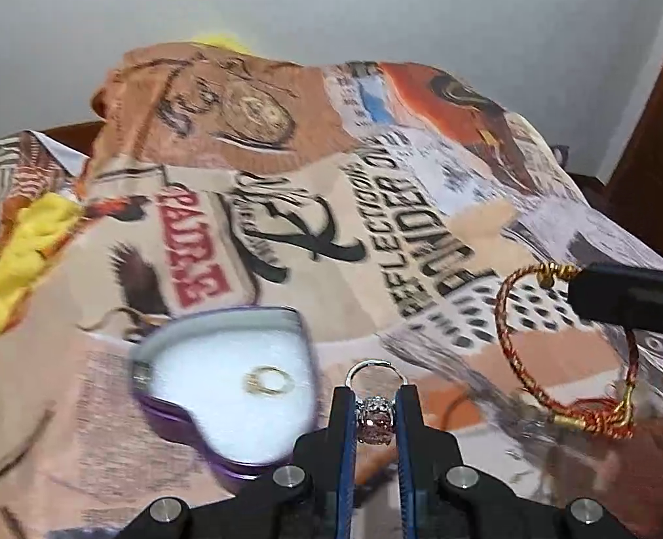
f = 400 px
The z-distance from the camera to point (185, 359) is 205 millimeters.
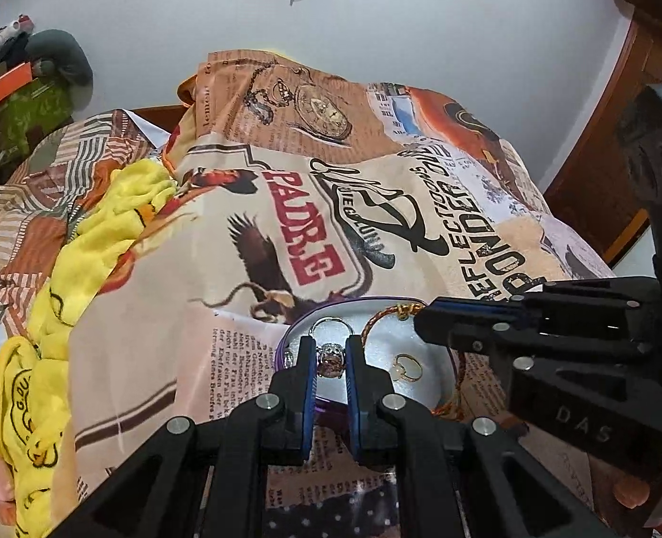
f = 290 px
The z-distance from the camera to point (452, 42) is 1035 millimeters.
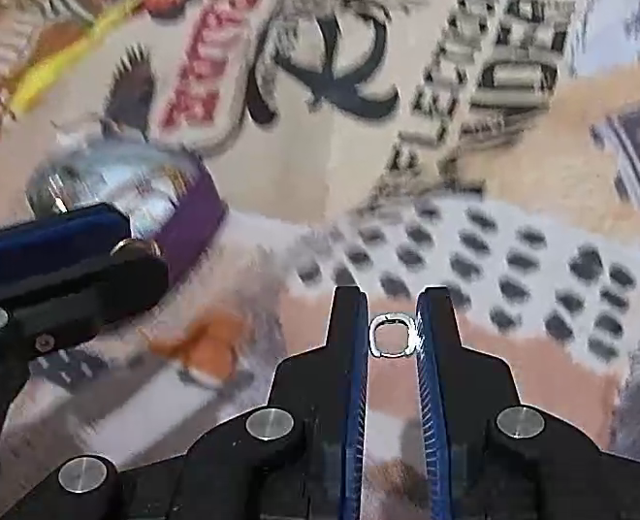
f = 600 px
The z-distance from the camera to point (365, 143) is 296 millimeters.
